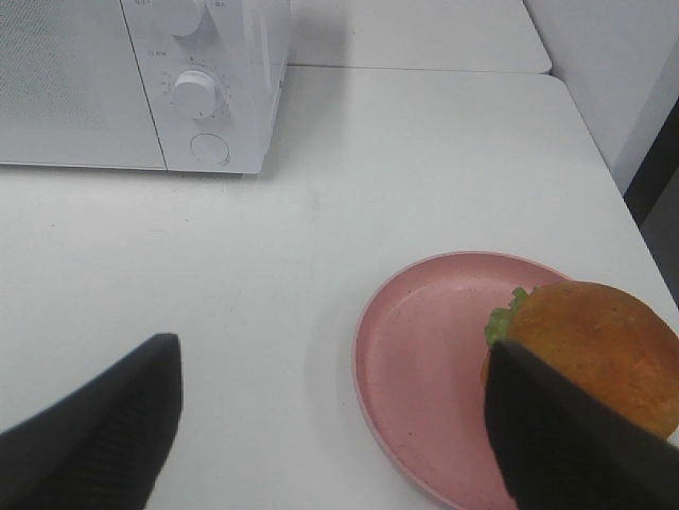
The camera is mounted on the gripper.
[request] Measure how far the burger seen at (589, 345) and the round pink plate seen at (424, 362) are from each other.
[reply] 14 cm.
[request] Measure how far pixel (362, 328) and pixel (202, 32) are from each other.
[reply] 26 cm.
[request] Measure how far pixel (338, 284) and pixel (351, 254) are from each other.
[reply] 3 cm.
[request] Measure how far pixel (401, 403) and pixel (176, 410) are from each other.
[reply] 27 cm.
[request] Which of the burger seen at (589, 345) and the round pink plate seen at (424, 362) is at the greater distance from the camera?
[reply] The round pink plate.
[request] At what distance from the camera does pixel (362, 328) appear?
[reply] 38 cm.
[request] Are the camera and pixel (338, 284) less than 20 cm apart? Write 1 for yes and 0 for no.
[reply] 0
